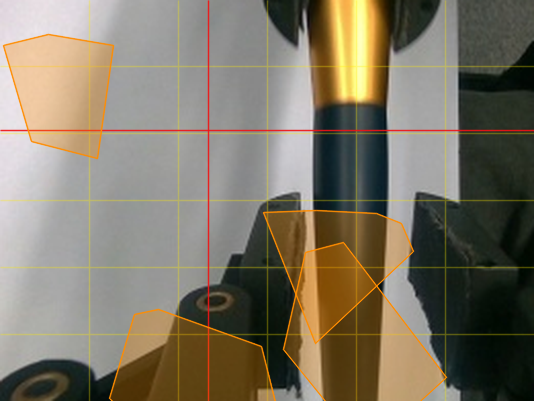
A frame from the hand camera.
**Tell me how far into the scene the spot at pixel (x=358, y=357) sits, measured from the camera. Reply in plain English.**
Estimated at 3.5 inches.

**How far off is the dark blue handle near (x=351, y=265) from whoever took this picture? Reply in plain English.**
Estimated at 3.4 inches.

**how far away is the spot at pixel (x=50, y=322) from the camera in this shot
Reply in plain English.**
I'd say 7.2 inches.

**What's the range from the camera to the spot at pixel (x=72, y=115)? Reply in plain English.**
The spot at pixel (x=72, y=115) sits about 8.4 inches away.

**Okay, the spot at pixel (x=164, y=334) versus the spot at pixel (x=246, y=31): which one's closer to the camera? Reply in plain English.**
Pretty sure it's the spot at pixel (x=164, y=334).

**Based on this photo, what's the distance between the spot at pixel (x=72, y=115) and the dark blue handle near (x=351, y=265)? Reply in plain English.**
Close to 6.8 inches.

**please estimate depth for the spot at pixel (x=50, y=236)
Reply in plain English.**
It's about 7.7 inches away.

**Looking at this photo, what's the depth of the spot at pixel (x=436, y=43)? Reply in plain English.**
Maybe 8.8 inches.

